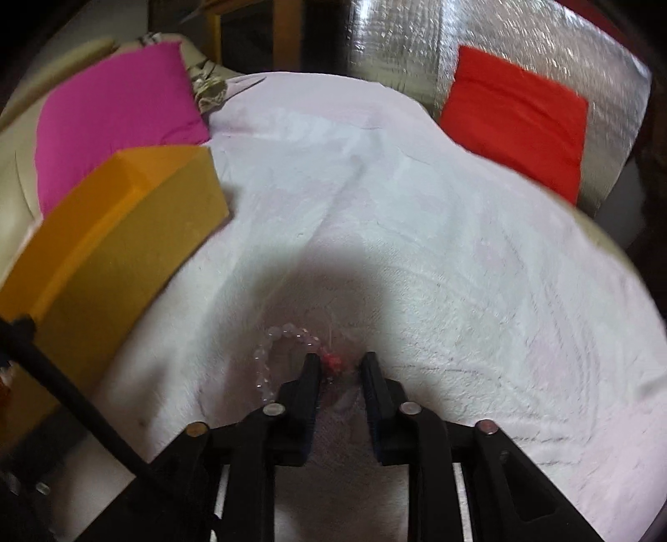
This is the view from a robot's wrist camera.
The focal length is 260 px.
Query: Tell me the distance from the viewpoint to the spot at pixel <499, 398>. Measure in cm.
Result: The depth is 11.3 centimetres.
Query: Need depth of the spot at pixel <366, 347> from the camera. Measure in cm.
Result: The camera is 13.2 centimetres from the spot at pixel <366, 347>.
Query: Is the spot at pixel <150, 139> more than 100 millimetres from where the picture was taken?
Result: yep
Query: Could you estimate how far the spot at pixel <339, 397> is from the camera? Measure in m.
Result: 0.116 metres from the camera.
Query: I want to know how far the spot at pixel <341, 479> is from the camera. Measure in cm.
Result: 9.4 centimetres from the camera.
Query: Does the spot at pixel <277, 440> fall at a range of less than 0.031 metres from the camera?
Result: nope
